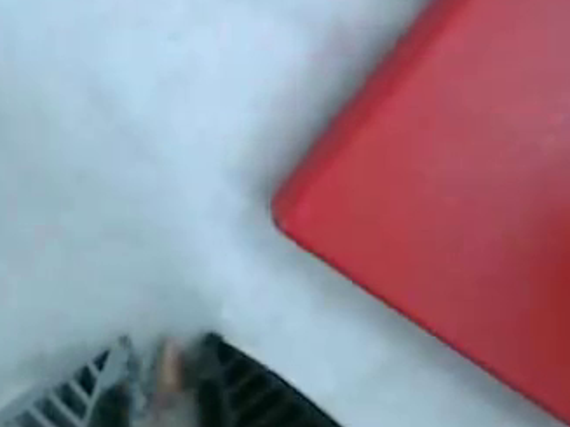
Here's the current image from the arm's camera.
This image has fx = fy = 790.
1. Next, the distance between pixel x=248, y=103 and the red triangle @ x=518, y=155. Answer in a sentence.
It's about 3.6 cm.
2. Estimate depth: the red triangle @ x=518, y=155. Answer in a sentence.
It's about 10.9 cm away.
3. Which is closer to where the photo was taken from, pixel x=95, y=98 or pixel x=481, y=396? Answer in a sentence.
Pixel x=95, y=98 is nearer.
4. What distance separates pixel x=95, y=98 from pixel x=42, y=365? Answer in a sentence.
It comes to 4.4 cm.
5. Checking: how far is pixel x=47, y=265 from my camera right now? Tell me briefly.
11.4 cm.
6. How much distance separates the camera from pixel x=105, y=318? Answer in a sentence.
The depth is 11.8 cm.
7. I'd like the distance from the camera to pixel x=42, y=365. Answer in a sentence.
It's about 12.0 cm away.
